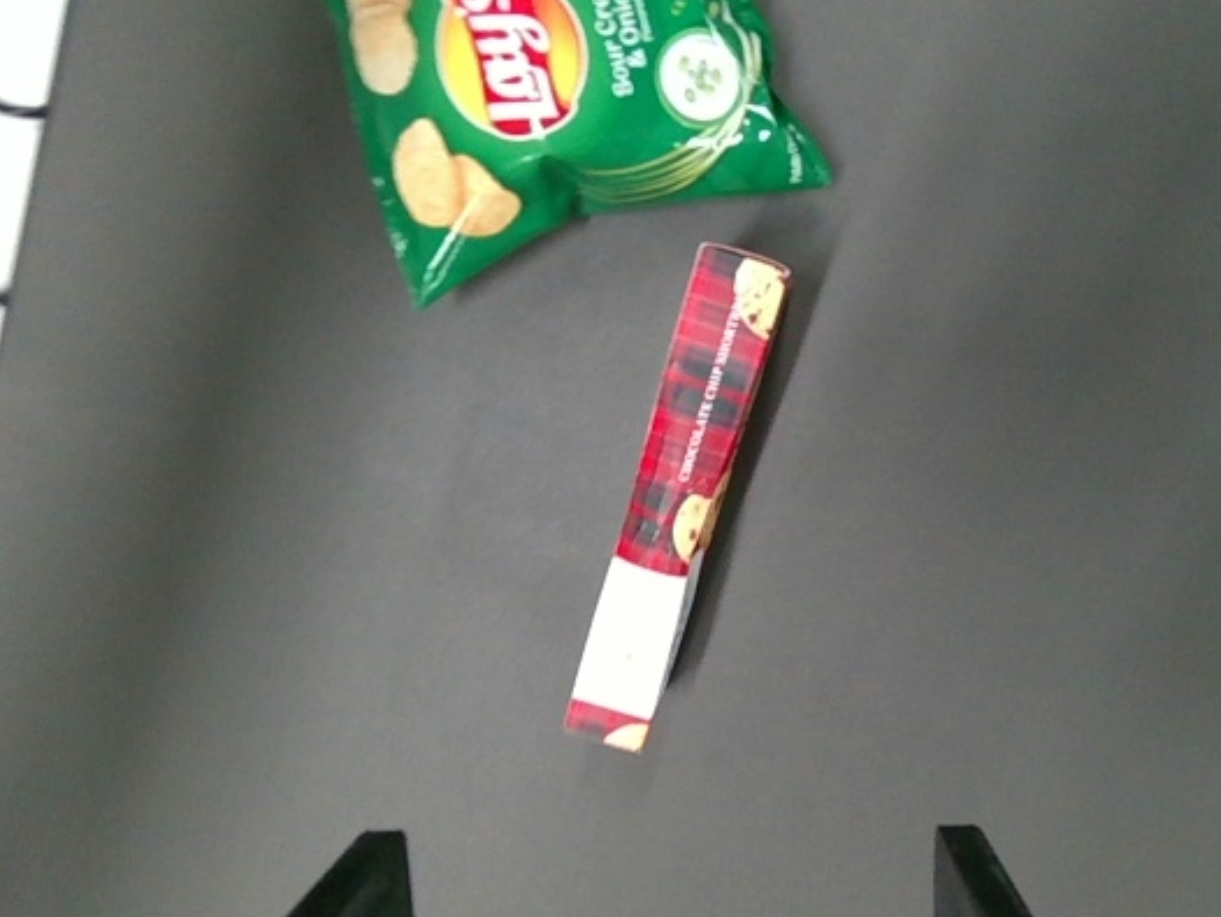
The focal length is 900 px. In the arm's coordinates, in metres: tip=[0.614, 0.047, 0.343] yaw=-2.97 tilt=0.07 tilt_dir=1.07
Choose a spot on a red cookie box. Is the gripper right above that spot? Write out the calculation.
Red cookie box: at (681, 495)
Where the gripper would land: (733, 502)
Offset right in the picture ≈ -0.020 m
Offset up in the picture ≈ 0.019 m
Picture right, in the arm's axes = (cos(yaw), sin(yaw)) = (cos(-2.97), sin(-2.97)) = (-0.985, -0.171)
Picture up, in the arm's axes = (-sin(yaw), cos(yaw)) = (0.171, -0.985)
Move = offset right × picture right + offset up × picture up = -0.020 × (-0.985, -0.171) + 0.019 × (0.171, -0.985) = (0.023, -0.015) m
New position = tip + move = (0.614, 0.047) + (0.023, -0.015) = (0.637, 0.032) m
Distance to move = √(0.023² + (-0.015)²) = 0.027 m
Lined up (within 0.02 m)? 0.027 ≥ 0.02, so no
